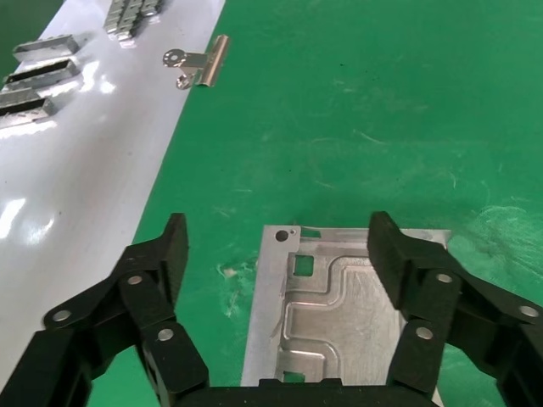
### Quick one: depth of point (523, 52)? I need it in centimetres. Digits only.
31.5

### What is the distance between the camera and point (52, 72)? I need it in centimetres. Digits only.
64.9

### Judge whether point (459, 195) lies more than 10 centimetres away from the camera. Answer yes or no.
yes

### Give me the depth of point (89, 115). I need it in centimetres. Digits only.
59.5

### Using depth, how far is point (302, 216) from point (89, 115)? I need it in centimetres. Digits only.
48.4

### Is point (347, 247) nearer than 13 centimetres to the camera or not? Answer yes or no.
no

